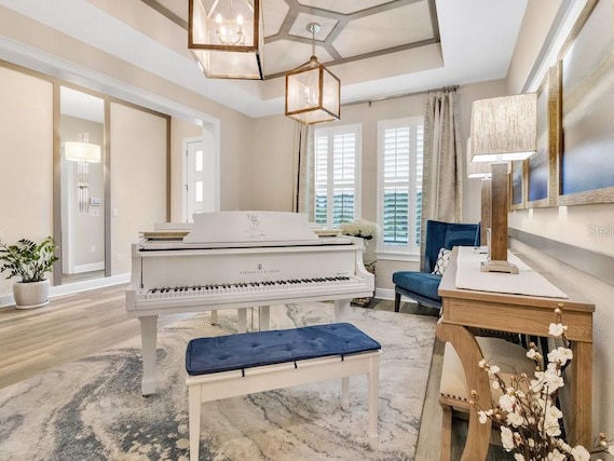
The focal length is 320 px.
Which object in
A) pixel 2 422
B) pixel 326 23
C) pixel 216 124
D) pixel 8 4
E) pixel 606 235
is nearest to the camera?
pixel 606 235

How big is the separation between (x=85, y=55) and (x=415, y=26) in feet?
10.5

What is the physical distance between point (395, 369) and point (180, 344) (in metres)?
1.80

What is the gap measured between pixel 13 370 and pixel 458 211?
4401mm

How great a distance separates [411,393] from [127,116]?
19.4ft

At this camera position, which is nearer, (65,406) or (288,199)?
(65,406)

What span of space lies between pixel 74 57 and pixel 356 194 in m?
3.42

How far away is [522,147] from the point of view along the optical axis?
1.36 metres

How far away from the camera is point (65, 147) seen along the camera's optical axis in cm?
510

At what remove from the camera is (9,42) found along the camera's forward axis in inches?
97.2

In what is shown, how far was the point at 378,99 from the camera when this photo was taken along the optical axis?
4.33 metres

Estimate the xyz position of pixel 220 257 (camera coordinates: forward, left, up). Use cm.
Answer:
(205, 56, -17)

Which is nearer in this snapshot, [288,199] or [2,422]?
[2,422]

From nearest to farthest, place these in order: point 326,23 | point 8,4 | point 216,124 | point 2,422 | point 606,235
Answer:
point 606,235 < point 2,422 < point 8,4 < point 326,23 < point 216,124

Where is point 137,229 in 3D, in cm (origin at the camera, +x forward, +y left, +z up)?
(570, 302, 2)

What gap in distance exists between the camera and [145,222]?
5797 millimetres

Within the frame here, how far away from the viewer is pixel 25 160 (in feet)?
13.7

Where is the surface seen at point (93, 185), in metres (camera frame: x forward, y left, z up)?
(5.95, 3.98, 0.84)

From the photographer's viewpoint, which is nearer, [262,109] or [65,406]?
[65,406]

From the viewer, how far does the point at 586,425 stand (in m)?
0.97

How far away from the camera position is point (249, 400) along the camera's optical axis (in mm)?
1930

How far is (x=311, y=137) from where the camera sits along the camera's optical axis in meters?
4.70

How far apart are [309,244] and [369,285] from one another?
1.68 feet
